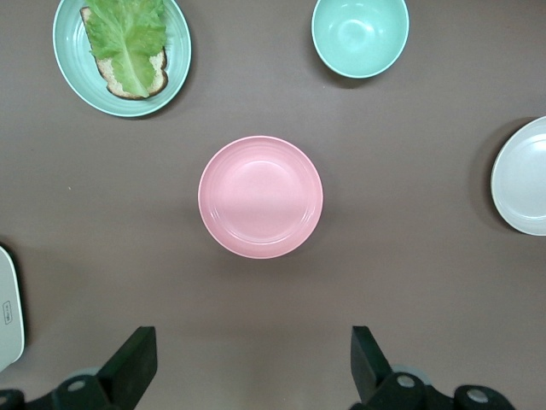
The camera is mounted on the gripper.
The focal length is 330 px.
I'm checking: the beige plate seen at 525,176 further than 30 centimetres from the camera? yep
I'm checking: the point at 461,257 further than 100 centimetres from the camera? nope
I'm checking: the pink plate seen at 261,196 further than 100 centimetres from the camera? nope
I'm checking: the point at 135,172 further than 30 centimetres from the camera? yep
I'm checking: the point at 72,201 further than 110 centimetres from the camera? nope
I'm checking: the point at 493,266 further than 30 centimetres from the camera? yep
